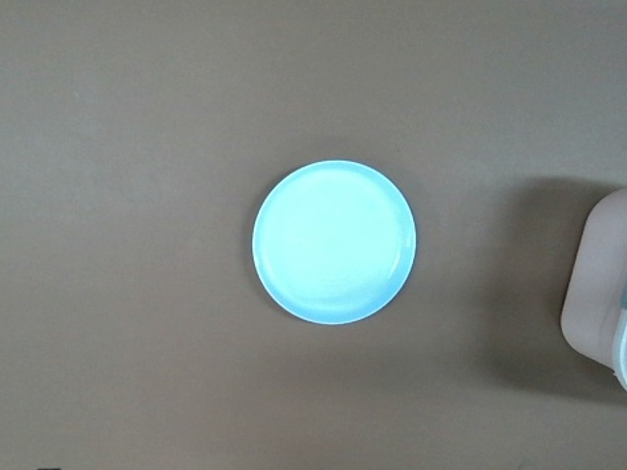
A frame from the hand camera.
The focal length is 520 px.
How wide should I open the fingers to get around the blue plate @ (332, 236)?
18.5 cm
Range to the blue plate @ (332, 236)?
59.9 cm
